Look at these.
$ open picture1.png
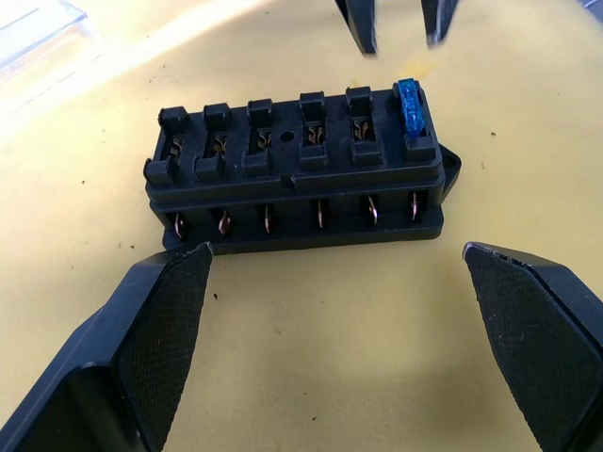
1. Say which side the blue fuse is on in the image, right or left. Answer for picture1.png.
right
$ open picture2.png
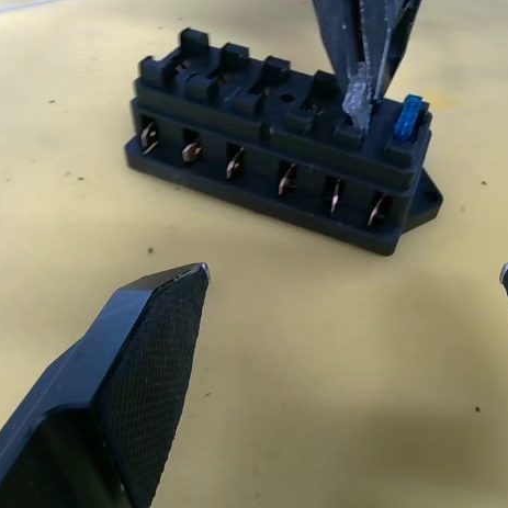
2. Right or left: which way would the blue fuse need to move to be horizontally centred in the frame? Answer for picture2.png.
left
